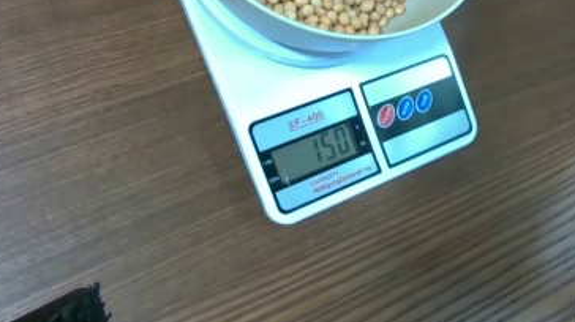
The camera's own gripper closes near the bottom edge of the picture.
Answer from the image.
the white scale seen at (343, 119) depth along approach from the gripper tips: 21.1 cm
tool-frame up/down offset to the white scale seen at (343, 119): 5.3 cm down
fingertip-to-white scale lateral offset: 0.7 cm left
